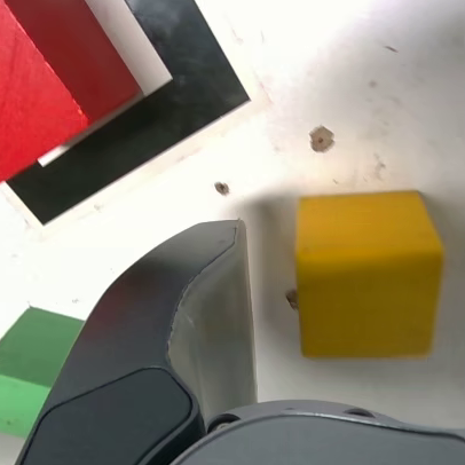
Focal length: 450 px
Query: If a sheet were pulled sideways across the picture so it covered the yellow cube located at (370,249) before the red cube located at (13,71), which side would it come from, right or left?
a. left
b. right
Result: b
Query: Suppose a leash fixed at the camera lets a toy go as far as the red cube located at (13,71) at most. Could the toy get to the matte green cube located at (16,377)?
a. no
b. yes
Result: a
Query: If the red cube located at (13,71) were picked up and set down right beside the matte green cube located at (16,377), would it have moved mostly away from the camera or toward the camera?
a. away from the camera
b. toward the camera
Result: a
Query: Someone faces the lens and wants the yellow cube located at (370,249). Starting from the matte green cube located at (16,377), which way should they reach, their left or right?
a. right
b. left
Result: b
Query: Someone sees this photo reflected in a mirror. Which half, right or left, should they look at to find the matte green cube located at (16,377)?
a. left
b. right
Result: b
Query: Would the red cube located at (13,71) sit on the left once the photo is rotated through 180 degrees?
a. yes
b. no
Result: b
